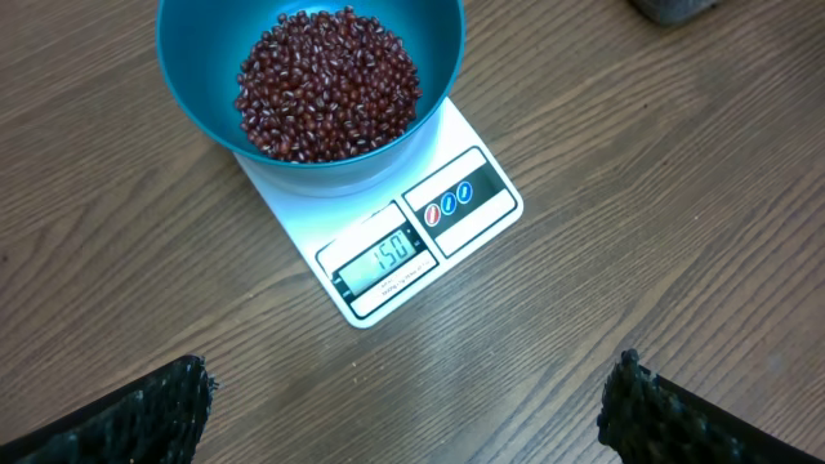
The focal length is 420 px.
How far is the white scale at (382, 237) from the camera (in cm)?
30.2
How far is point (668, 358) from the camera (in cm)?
30.8
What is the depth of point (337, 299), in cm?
28.5
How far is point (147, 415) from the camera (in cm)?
7.5
